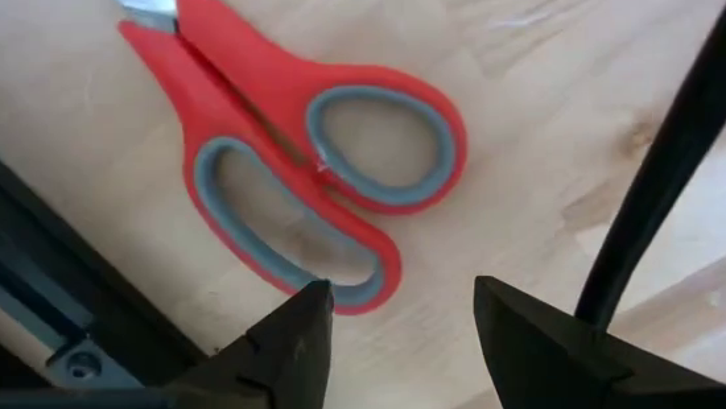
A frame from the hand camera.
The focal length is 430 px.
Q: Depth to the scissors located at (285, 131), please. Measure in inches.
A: 5.0 inches
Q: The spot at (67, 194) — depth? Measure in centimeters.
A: 13.4 centimeters
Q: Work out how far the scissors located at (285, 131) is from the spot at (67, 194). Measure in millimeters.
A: 74 millimeters
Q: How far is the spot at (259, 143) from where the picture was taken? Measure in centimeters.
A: 12.5 centimeters
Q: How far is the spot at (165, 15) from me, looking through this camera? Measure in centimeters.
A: 11.7 centimeters
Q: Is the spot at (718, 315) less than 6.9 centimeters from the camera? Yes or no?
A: No
